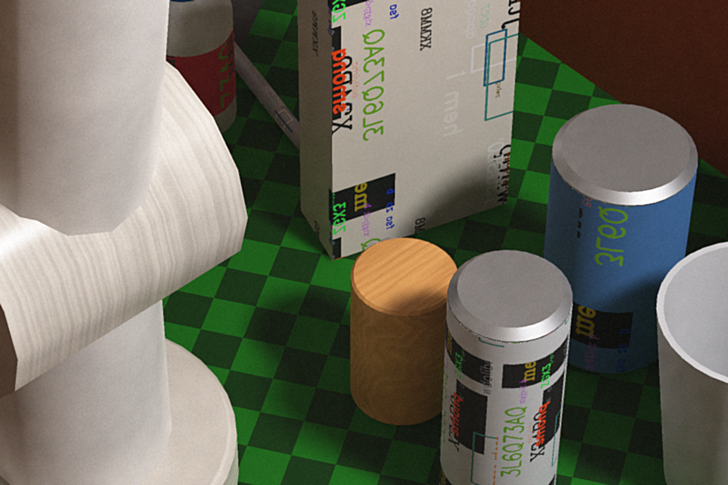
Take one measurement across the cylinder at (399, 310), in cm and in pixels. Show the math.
True size: about 9.0 cm
Opposite edges: (387, 423), (407, 238)
Size in the image = sqrt((407 - 387)^2 + (423 - 238)^2) = 186 px
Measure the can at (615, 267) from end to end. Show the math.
True size: about 13.3 cm
Opposite edges: (607, 373), (629, 105)
Size in the image = sqrt((629 - 607)^2 + (373 - 105)^2) = 269 px
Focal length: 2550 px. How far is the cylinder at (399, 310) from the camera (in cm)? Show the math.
Distance = focal length * true size / size in the image = 2550 * 9.0 / 186 = 123.4 cm
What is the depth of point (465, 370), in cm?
108.5
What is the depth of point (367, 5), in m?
1.16
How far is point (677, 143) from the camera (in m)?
1.16
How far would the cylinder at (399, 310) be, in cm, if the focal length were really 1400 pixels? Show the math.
Distance = focal length * true size / size in the image = 1400 * 9.0 / 186 = 67.7 cm
